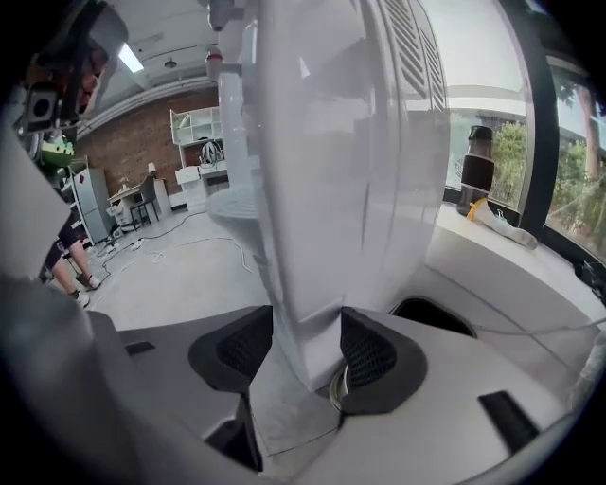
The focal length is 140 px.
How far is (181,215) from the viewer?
1.993 m

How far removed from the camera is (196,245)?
103.5 centimetres

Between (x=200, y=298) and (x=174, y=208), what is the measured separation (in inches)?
126.07

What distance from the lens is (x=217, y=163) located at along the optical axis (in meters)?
2.120

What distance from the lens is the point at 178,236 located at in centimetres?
125.3

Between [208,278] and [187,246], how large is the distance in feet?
2.019

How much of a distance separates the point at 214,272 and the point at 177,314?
0.992 ft

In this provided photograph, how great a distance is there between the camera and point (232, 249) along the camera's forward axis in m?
0.944

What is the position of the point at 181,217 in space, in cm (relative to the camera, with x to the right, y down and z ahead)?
(-199.6, -37.5, 191.1)

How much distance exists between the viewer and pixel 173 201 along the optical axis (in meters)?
2.444

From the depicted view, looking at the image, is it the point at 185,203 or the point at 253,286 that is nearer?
the point at 253,286

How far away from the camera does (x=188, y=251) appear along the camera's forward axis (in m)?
0.963

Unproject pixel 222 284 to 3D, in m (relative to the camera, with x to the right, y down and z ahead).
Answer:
(-0.412, 0.224, 0.651)

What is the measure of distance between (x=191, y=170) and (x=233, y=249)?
6.785 feet

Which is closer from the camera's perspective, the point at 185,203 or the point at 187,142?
the point at 187,142

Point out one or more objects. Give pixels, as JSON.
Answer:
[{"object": "dispenser", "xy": [332, 170]}]

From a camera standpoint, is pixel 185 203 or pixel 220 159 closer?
pixel 220 159

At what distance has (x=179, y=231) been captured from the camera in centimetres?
136.4
